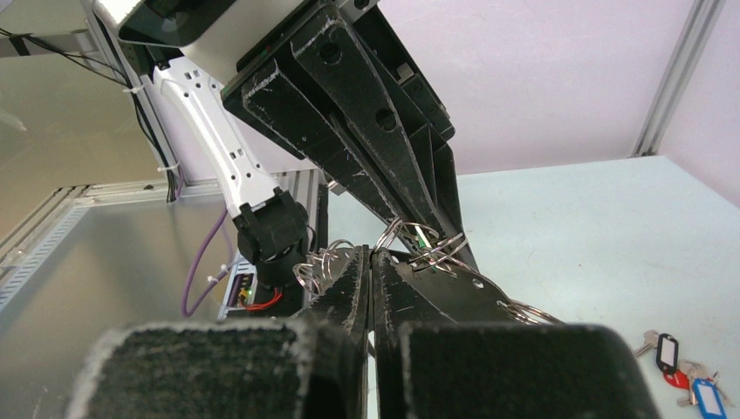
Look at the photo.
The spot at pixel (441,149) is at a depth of 202 mm.
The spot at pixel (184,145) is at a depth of 747 mm.
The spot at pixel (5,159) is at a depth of 1188 mm.
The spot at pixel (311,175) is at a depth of 799 mm.
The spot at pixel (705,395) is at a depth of 392 mm.
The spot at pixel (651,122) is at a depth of 789 mm.
